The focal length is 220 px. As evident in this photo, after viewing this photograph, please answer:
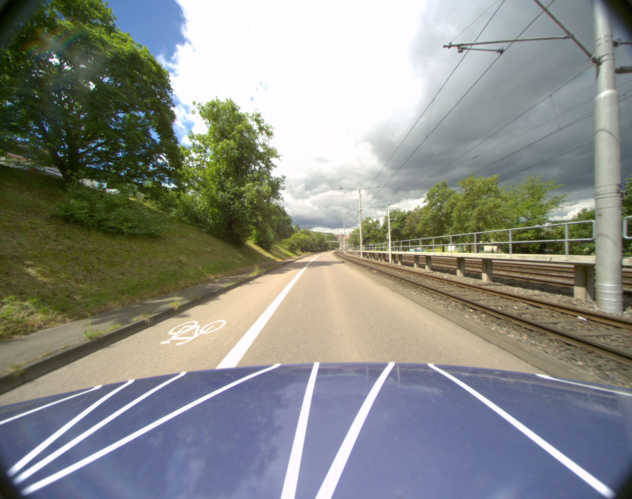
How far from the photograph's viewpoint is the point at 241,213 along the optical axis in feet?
58.8

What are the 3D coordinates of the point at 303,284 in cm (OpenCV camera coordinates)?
(-67, 158, 1073)

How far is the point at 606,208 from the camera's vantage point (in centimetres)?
478

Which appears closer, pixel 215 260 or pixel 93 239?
pixel 93 239

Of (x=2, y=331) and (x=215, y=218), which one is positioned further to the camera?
(x=215, y=218)

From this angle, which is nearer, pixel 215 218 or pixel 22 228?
pixel 22 228

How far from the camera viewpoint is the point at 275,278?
13489mm

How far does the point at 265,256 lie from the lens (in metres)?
26.4

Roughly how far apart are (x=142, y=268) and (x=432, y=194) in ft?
112

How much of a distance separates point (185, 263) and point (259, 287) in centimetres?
430

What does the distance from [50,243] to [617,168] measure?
47.7 ft

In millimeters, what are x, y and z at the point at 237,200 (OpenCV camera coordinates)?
(-7998, -5157, 22228)

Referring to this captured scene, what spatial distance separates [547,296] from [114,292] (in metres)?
13.1

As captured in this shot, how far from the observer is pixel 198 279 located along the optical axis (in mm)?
10302

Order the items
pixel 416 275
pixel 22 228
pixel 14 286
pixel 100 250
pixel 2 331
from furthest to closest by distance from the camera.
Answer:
pixel 416 275 > pixel 100 250 > pixel 22 228 > pixel 14 286 > pixel 2 331

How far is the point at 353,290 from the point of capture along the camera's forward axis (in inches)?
351

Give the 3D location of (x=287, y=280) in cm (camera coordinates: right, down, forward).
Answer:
(-167, 159, 1260)

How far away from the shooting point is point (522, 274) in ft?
34.2

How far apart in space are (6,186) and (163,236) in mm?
5965

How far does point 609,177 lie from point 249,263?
18.5 metres

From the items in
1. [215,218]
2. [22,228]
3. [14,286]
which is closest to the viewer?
[14,286]

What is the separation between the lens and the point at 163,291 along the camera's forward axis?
788 centimetres

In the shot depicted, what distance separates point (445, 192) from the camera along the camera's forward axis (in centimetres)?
3086
